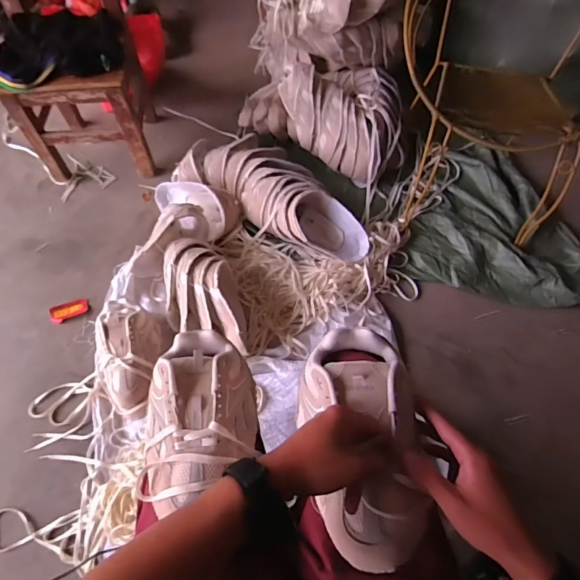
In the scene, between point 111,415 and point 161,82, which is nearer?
point 111,415

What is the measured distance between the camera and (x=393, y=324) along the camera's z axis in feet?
3.511

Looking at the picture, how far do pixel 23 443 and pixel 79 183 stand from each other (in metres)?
0.781

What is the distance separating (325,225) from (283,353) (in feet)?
1.273

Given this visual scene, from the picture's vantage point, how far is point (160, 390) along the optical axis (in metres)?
0.519

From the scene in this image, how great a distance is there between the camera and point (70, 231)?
3.937 feet

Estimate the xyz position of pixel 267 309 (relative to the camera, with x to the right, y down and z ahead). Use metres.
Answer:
(-0.059, 0.052, 1.068)

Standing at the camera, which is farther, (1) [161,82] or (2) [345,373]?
(1) [161,82]

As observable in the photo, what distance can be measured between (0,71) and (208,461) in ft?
3.497

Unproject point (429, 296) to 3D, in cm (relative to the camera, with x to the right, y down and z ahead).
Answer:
(38.7, 1.9, 114.5)

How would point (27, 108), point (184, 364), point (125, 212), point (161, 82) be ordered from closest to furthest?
1. point (184, 364)
2. point (27, 108)
3. point (125, 212)
4. point (161, 82)

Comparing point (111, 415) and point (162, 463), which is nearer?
point (162, 463)

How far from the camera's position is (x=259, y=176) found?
116.0 centimetres

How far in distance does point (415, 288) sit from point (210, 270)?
1.843 feet

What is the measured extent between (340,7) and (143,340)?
3.086 ft

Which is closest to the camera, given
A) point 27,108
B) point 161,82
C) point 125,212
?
point 27,108

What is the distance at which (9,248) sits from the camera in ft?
3.859

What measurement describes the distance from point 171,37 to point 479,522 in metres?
1.864

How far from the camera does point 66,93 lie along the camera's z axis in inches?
40.99

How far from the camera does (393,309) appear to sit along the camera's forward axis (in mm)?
1131

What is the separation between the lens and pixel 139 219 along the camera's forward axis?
122.9cm

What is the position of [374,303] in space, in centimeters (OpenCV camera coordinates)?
(23.0, 3.6, 111.2)

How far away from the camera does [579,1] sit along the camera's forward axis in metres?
1.074
